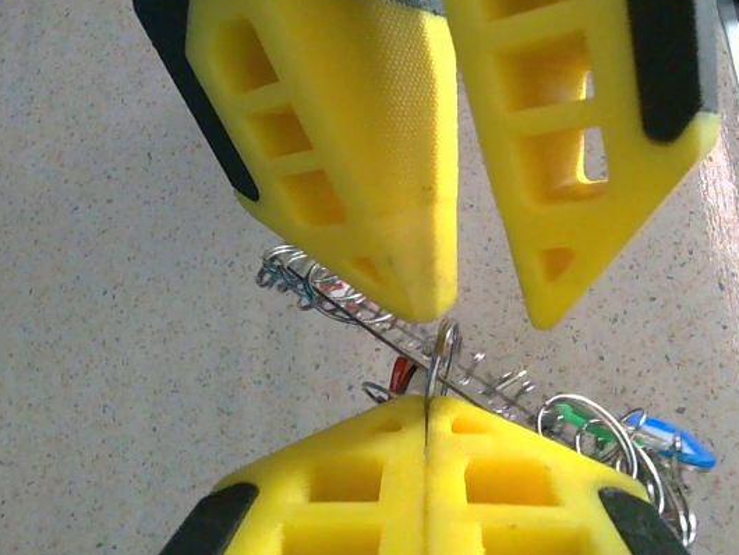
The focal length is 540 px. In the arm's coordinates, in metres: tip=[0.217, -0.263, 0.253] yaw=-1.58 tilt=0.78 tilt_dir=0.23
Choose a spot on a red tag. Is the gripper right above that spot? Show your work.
Red tag: at (399, 375)
Where the gripper would land: (523, 397)
Gap right in the picture ≈ -0.074 m
Gap up in the picture ≈ 0.012 m
Picture right, in the arm's axes = (cos(yaw), sin(yaw)) = (cos(-1.58), sin(-1.58)) = (-0.009, -1.000)
Picture up, in the arm's axes = (-sin(yaw), cos(yaw)) = (1.000, -0.009)
Move = gap right * picture right + gap up * picture up = -0.074 * (-0.009, -1.000) + 0.012 * (1.000, -0.009) = (0.013, 0.074) m
Goal = tip + move = (0.217, -0.263) + (0.013, 0.074) = (0.230, -0.189) m
Length of the move = sqrt(0.013^2 + 0.074^2) = 0.075 m
Lined up (within 0.02 m)? 0.075 >= 0.02, so no
